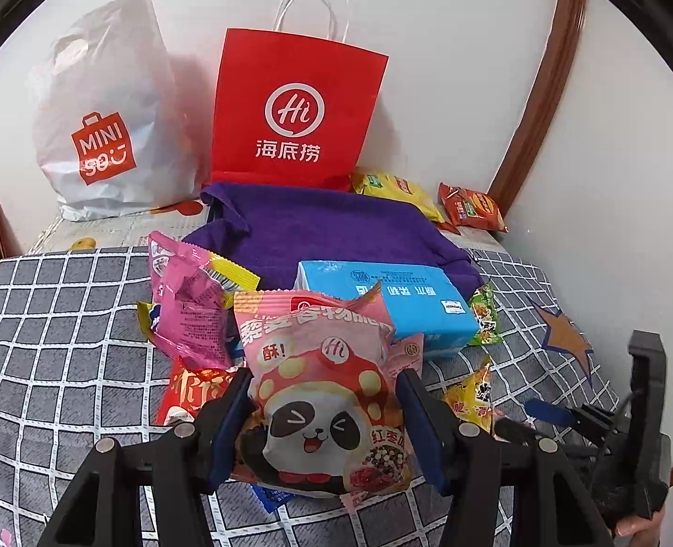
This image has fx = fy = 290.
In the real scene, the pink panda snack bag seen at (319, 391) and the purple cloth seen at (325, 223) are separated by 0.351 m, point to point.
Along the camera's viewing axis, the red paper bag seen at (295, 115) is 0.367 m out.
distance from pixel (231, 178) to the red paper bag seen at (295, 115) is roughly 0.134 m
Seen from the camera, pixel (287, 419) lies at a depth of 0.079 m.
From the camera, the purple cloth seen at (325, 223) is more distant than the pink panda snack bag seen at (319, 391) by 0.332 m.
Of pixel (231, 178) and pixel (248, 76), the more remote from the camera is pixel (231, 178).
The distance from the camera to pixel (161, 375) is 0.182 m.
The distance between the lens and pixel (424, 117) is 0.521 m.
